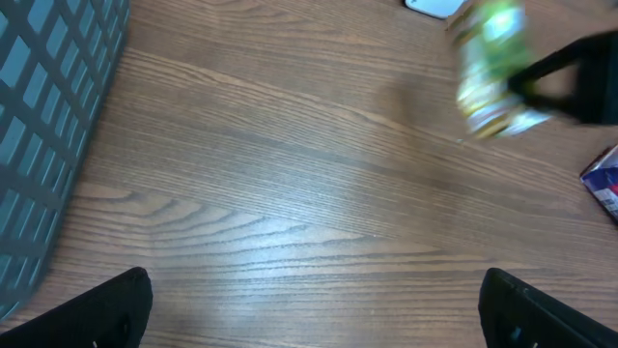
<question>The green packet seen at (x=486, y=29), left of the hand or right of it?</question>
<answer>right</answer>
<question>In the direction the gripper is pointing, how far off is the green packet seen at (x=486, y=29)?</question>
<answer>~27.3 centimeters</answer>
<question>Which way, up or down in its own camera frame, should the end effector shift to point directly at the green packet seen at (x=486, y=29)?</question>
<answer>up</answer>
